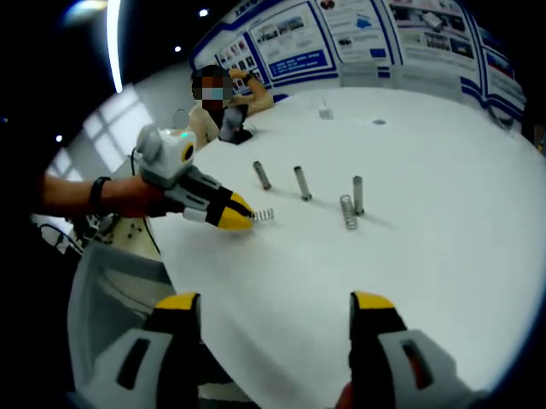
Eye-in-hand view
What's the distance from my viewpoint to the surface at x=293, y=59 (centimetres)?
181.6cm

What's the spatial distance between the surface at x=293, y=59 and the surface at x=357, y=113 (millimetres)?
2243mm

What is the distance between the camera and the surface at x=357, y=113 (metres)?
0.475m

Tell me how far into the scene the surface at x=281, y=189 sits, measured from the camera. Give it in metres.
0.321m

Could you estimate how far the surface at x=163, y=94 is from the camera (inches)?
119.8in

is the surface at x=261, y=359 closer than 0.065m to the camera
no

